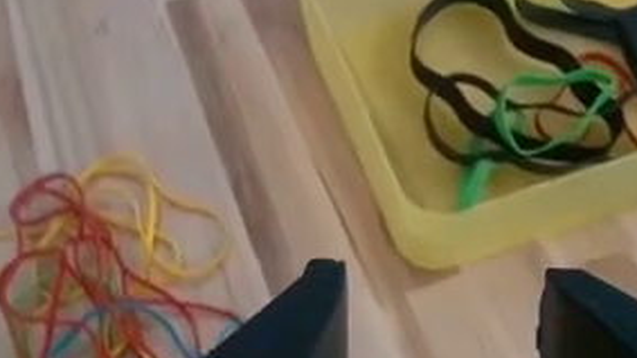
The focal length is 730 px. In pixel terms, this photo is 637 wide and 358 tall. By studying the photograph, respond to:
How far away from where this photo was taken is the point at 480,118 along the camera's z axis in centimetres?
37.1

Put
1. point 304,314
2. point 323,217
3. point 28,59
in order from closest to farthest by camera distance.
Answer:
point 304,314, point 323,217, point 28,59

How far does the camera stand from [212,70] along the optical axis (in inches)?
16.35

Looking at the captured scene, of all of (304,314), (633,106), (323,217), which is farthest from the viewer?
(633,106)

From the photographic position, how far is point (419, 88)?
1.325 ft

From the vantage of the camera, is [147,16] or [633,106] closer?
[633,106]

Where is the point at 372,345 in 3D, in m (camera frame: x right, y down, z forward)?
(0.025, 0.074, 0.324)

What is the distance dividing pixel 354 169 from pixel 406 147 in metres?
0.030

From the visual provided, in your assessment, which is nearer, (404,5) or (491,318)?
(491,318)

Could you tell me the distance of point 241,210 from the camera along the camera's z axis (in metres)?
0.364

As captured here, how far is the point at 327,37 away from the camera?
359 millimetres

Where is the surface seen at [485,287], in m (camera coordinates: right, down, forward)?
(0.079, 0.051, 0.337)

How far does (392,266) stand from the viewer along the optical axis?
1.131 feet

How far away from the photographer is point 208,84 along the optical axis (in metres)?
0.410

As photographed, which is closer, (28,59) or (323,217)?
(323,217)

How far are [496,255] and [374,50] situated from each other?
0.144m

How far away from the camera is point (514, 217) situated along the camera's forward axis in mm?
313

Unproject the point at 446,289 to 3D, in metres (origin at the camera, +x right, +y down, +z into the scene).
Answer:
(0.061, 0.051, 0.338)

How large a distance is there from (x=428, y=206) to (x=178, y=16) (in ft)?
0.631

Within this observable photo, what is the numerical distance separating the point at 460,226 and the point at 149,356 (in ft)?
0.476

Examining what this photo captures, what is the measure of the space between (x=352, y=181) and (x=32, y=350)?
0.165 metres

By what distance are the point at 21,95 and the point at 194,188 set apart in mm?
116

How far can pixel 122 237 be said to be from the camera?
35.7cm
